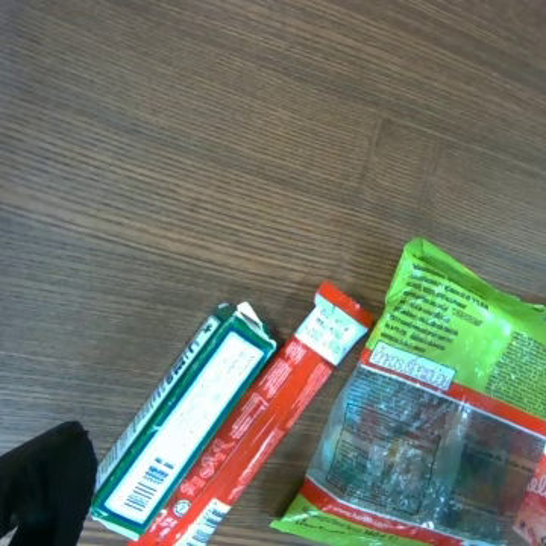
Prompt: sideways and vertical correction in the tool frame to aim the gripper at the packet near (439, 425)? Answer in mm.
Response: You'd move 53 mm to the right and 114 mm down.

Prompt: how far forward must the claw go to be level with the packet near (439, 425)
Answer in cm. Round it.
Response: About 13 cm, forward only.

